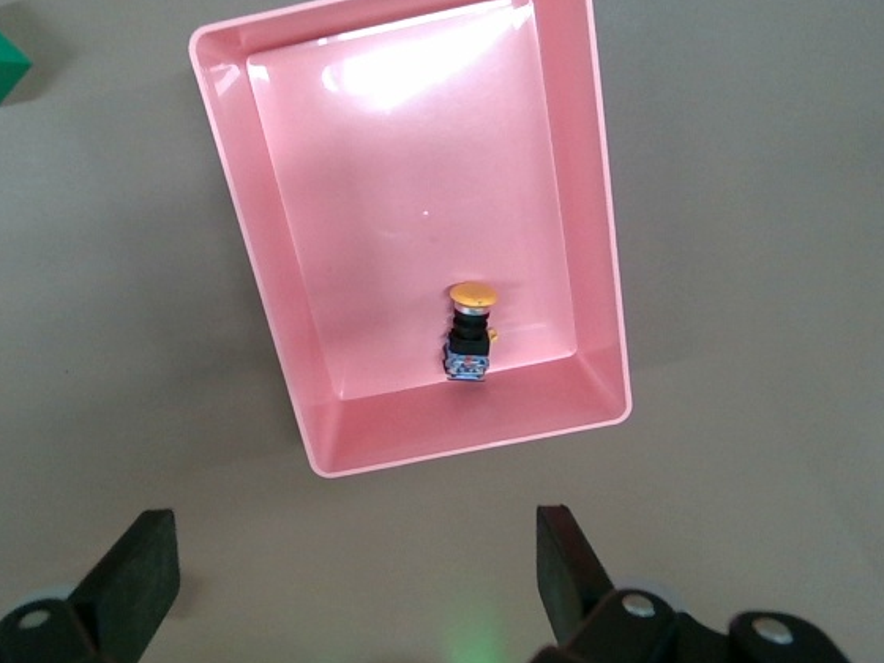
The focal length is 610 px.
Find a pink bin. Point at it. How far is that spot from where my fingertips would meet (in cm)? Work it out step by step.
Where the fingertips would meet: pixel (358, 516), depth ≈ 16.4 cm
Pink bin: pixel (411, 127), depth ≈ 47.8 cm
Forward = object depth - fingertip depth = 47.8 - 16.4 = 31.4 cm
Right of the fingertips ≈ 2.1 cm
Down from the fingertips ≈ -19.1 cm
Straight-line distance = √(forward² + right² + down²) = √(31.4² + 2.1² + (-19.1)²) = 36.8 cm
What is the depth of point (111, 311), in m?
0.525
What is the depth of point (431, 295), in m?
0.524
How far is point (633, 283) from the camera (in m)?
0.523
